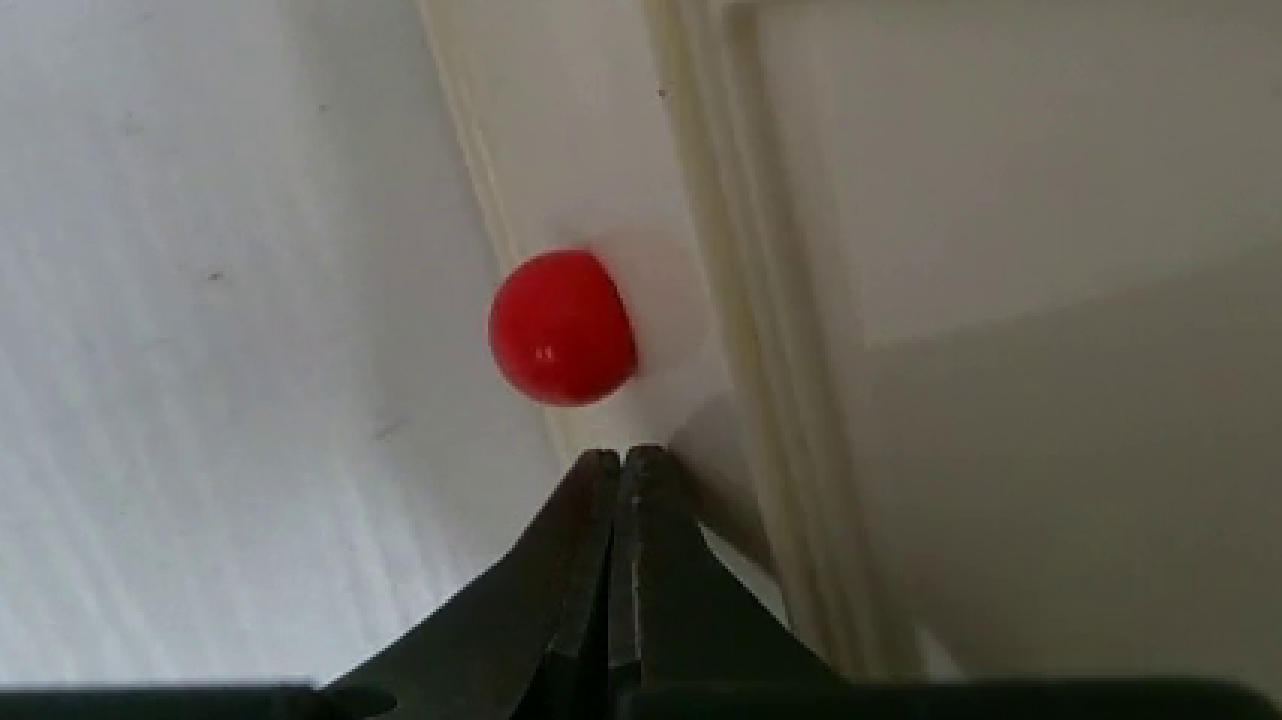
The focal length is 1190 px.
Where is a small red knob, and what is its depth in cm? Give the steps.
Position in the image: (558, 323)
Edge pixels: (524, 262), (593, 399)
Span in the image = √((593 − 524)² + (399 − 262)²) = 153 px
Real span ≈ 1.8 cm
Depth = focal length × real span ÷ span in the image = 1190 × 1.8 ÷ 153 = 14.0 cm
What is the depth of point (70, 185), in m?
0.154
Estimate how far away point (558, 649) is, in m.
0.085
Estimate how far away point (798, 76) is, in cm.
9.2
